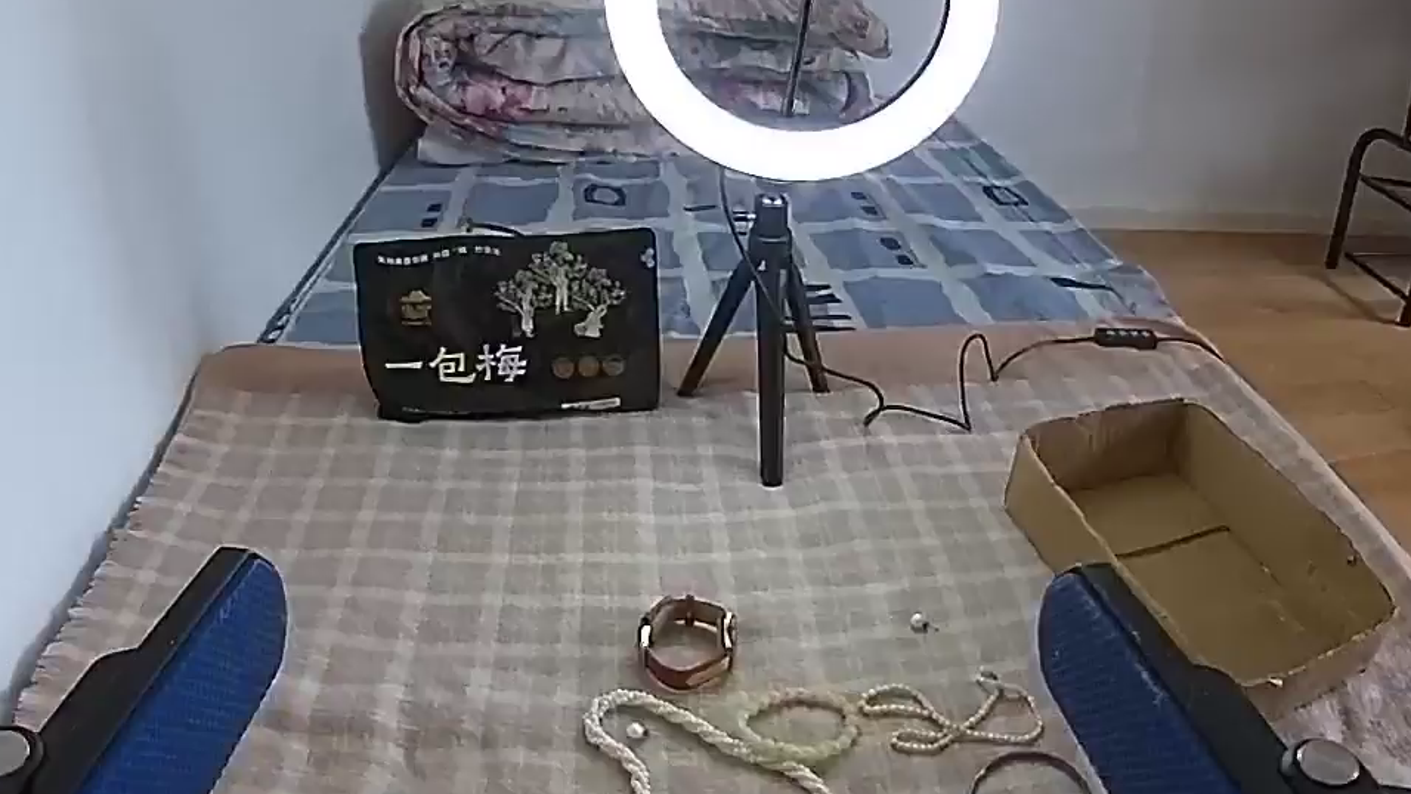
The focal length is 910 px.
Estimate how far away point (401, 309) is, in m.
0.684
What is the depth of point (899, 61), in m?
1.831
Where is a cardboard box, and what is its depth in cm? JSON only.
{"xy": [1253, 581], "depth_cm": 49.7}
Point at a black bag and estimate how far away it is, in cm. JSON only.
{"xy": [531, 321], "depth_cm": 69.6}
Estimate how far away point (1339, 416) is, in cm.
123.1
